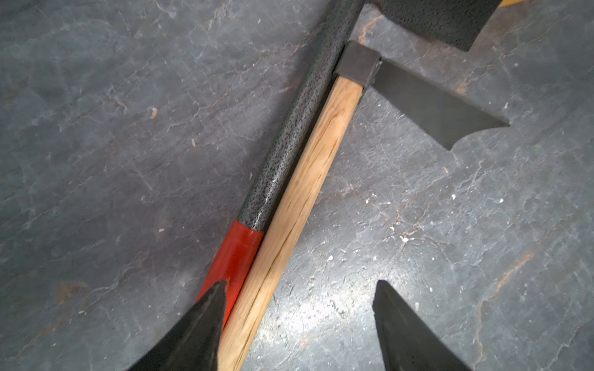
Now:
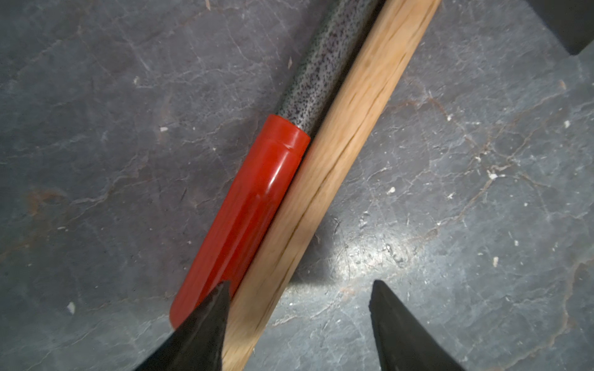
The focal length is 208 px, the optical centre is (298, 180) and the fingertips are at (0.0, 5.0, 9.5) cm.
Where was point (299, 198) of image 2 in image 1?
[256, 277]
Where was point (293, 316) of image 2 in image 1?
[261, 368]
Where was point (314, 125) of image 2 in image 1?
[265, 224]
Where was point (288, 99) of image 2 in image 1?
[245, 211]
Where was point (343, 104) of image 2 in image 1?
[283, 210]
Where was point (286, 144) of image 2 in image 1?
[245, 242]
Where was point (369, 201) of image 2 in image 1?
[314, 268]
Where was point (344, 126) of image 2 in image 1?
[284, 225]
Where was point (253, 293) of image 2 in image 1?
[225, 352]
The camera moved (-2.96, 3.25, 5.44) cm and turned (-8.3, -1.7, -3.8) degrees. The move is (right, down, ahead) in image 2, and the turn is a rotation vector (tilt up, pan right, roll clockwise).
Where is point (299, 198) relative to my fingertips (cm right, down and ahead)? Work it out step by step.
In image 1: (256, 277)
Lens distortion: small, but non-square pixels can throw off triangulation
Estimated depth ≈ 10.5 cm
Right of the camera = (x - centre x) * depth / focal length = (299 - 298) * 10.5 / 208 = 0.1 cm
Down from the camera = (y - centre y) * depth / focal length = (198 - 180) * 10.5 / 208 = 0.9 cm
From the fingertips = (right, down, depth) - fingertips = (0.1, 0.9, 10.5) - (0.0, 5.0, 9.5) = (0.1, -4.1, 1.0) cm
Between the fingers? no
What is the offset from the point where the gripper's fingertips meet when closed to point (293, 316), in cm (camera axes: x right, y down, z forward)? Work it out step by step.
In image 1: (261, 368)
Lens distortion: small
Without the rotation = (261, 368) rotated by (8.3, 1.7, 3.8) degrees = (261, 316)
Parallax in x = 261 - 293 = -32 px
Pixels from centre = 261 - 298 = -37 px
Depth = (focal length * move right - pixels from centre * move ahead) / parallax = (208 * (-2.96) - (-37) * 5.44) / (-32) = (-615.68 - (-201.28)) / (-32) = -414.4 / (-32) = 12.9 cm
Right of the camera ≈ -0.3 cm
Down from the camera ≈ 7.9 cm
From the fingertips = (right, down, depth) - fingertips = (-0.3, 7.9, 12.9) - (0.0, 5.0, 9.5) = (-0.3, 2.9, 3.4) cm
Between the fingers? no
